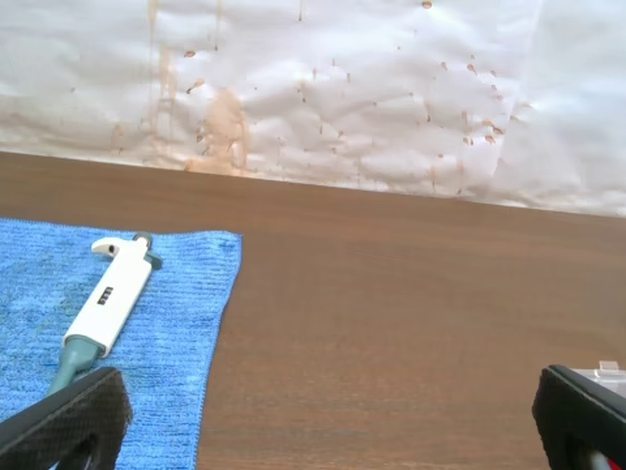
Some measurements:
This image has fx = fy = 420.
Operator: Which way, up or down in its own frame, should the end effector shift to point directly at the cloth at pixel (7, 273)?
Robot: down
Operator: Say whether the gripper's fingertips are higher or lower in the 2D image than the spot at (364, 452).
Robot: higher
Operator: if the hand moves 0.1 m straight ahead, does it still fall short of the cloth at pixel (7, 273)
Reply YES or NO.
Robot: YES
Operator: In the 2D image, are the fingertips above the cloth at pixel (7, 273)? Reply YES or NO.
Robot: NO
